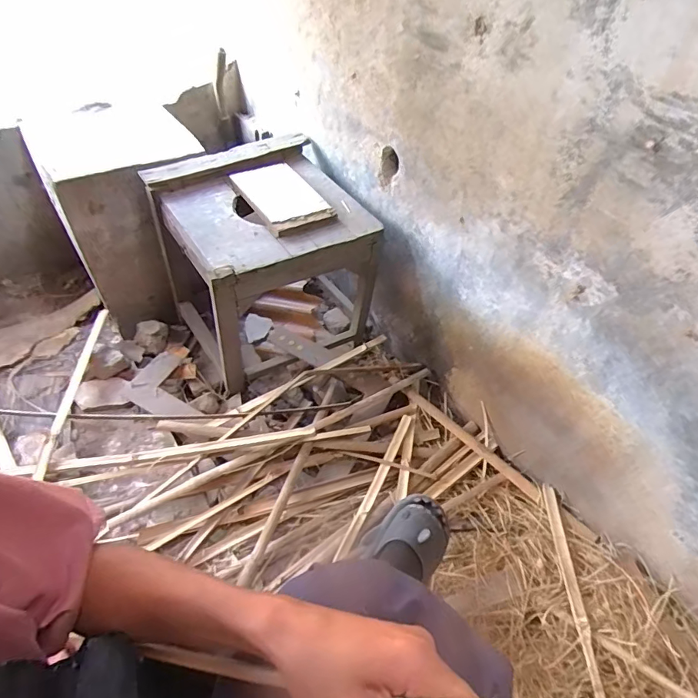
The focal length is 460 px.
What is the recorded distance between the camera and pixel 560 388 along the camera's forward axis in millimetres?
900

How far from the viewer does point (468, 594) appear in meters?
0.902

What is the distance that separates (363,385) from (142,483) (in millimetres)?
567

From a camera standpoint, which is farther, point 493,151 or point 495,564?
point 495,564

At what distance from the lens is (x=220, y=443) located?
39.77 inches

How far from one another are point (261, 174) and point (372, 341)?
514 millimetres

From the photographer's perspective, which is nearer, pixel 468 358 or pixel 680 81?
pixel 680 81

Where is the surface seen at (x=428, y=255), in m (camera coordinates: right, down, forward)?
(0.183, -0.215, 1.047)

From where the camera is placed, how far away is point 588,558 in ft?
3.036

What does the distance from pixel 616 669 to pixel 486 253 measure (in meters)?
0.784

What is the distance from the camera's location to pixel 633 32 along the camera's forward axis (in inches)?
22.25

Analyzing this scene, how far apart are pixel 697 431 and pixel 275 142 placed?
112.3 cm

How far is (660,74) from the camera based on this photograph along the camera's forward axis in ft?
1.825

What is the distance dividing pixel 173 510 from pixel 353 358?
0.598 meters

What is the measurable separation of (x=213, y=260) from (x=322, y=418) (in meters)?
0.441

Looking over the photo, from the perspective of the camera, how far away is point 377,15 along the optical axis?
2.895ft

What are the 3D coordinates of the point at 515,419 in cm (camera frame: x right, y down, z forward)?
(38.2, 16.1, 104.4)

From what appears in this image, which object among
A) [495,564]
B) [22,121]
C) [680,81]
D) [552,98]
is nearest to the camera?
[680,81]

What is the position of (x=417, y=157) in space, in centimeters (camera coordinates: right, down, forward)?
(14.4, -40.4, 96.4)

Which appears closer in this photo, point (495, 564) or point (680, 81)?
point (680, 81)

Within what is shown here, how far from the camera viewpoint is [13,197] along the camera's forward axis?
132.8 centimetres

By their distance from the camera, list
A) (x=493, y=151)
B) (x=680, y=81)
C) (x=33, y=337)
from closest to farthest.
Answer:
(x=680, y=81)
(x=493, y=151)
(x=33, y=337)

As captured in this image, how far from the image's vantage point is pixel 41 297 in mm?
1402
